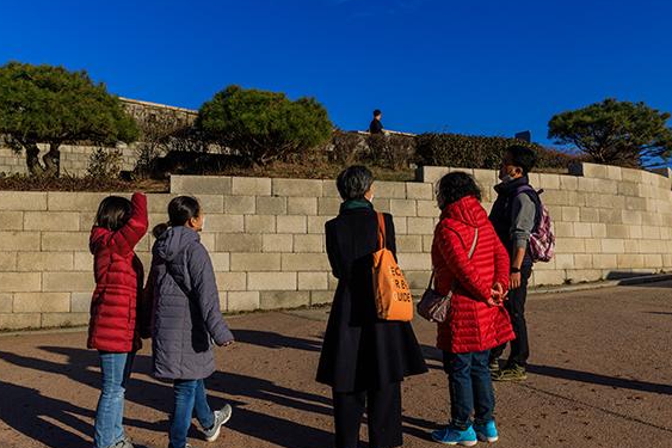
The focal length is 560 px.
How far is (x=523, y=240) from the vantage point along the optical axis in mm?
4558

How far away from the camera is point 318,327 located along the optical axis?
25.1 ft

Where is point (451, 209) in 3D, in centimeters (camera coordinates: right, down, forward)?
(73, -9, 355)

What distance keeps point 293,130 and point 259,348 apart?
6.05m

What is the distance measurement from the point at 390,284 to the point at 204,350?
119cm

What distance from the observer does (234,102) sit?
11740mm

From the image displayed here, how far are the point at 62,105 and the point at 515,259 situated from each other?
9269mm

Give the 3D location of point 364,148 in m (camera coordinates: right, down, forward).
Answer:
(0.73, -1.94, 14.36)

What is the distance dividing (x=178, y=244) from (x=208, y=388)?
221 centimetres

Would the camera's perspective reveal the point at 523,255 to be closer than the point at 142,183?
Yes

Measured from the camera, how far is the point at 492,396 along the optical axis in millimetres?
3608

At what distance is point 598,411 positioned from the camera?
162 inches

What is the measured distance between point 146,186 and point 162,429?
7002 mm

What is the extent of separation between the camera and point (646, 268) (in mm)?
12547

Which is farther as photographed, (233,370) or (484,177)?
(484,177)

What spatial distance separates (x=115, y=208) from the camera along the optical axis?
3.41 meters

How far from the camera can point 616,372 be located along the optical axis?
5116mm

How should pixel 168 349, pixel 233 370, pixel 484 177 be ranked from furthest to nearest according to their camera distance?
pixel 484 177
pixel 233 370
pixel 168 349

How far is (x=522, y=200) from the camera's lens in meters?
4.60

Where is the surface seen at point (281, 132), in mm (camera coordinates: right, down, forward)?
(-1151, -1918, 11599)

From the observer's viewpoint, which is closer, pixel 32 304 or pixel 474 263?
pixel 474 263

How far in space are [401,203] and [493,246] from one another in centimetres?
643

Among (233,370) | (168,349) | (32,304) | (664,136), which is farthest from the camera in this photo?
(664,136)
